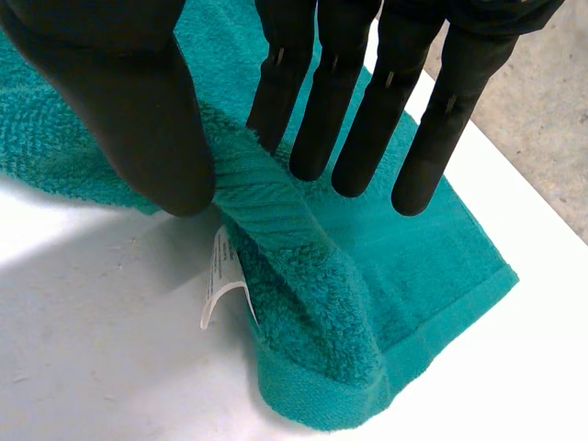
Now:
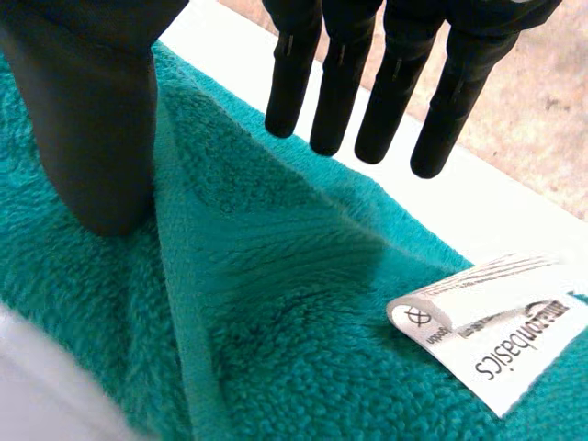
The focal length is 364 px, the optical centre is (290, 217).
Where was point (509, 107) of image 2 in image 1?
[545, 111]
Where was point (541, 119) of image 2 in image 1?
[572, 131]
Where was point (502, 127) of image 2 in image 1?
[532, 129]
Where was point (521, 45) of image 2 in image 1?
[574, 52]
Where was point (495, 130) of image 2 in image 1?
[525, 131]
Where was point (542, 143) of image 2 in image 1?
[565, 154]
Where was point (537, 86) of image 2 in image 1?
[578, 98]
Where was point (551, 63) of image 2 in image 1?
out of view
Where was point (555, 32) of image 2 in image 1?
out of view
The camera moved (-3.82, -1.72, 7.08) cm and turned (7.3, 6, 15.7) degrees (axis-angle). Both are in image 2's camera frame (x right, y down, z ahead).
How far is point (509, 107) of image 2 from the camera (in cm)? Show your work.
Match in image 1: (545, 111)
Lens distortion: small
With the camera's turn undone = (545, 111) rotated by (-7.3, -6, -15.7) degrees = (457, 111)
Shift in x = 457 - 509 = -52 px
Pixels from centre = 457 - 290 = 167 px
Depth = (focal length × move right - pixels from centre × move ahead) / shift = (364 × (-3.82) - 167 × 7.08) / (-52) = (-1390.48 - 1182.36) / (-52) = -2572.84 / (-52) = 49.5 cm
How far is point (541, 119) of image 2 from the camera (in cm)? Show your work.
Match in image 1: (572, 131)
Lens distortion: small
With the camera's turn undone = (572, 131) rotated by (-7.3, -6, -15.7) degrees = (484, 122)
Shift in x = 484 - 541 = -57 px
Pixels from centre = 484 - 290 = 194 px
Depth = (focal length × move right - pixels from centre × move ahead) / shift = (364 × (-3.82) - 194 × 7.08) / (-57) = (-1390.48 - 1373.52) / (-57) = -2764 / (-57) = 48.5 cm
